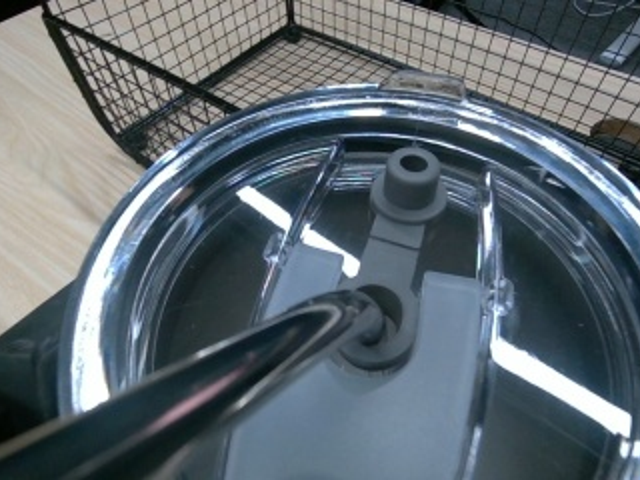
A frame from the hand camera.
Q: What is the distance between the camera and the surface at column 405, row 43? Report lengths in metres. No need to be exact. Digits only.
A: 0.39
Q: What distance separates the surface at column 297, row 35 from the camera? Report lengths in metres. No need to be exact. Digits only.
A: 0.40
Q: Range to the surface at column 469, row 77? Report lengths in metres. No need to be exact. Digits only.
A: 0.36
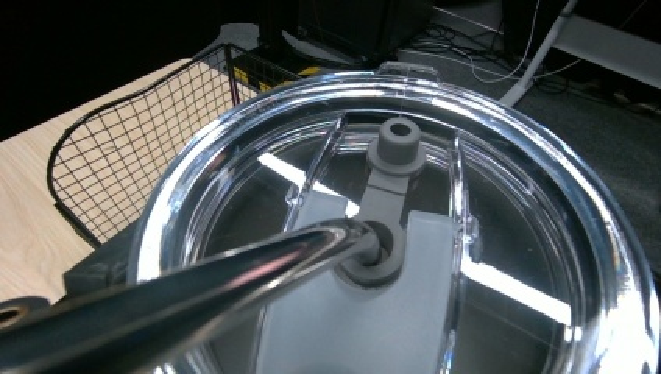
Q: What is the distance between the camera and the surface at column 632, row 106? Report lengths in metres. No need to be exact. Digits only.
A: 1.69
Q: What distance separates the surface at column 560, row 84 from the camera? Report lengths in metres. No need to be exact. Digits only.
A: 1.77
Q: Range to the surface at column 187, row 100? Report lengths in metres. No need to be exact. Digits only.
A: 0.53
